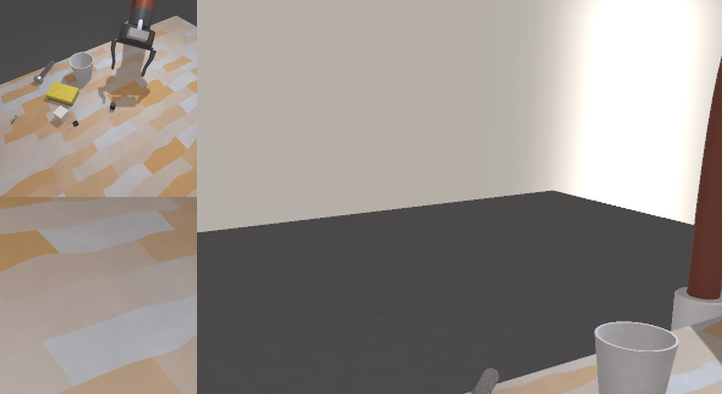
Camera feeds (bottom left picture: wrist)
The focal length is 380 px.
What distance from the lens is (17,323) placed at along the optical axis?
28.9 centimetres

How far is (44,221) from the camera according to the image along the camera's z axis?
1.289 ft

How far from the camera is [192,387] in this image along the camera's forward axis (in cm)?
26.1

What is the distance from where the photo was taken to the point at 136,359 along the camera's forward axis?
0.275m

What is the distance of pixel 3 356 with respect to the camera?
0.873 feet

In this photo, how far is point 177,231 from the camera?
0.413 metres

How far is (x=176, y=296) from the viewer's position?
33.3 cm
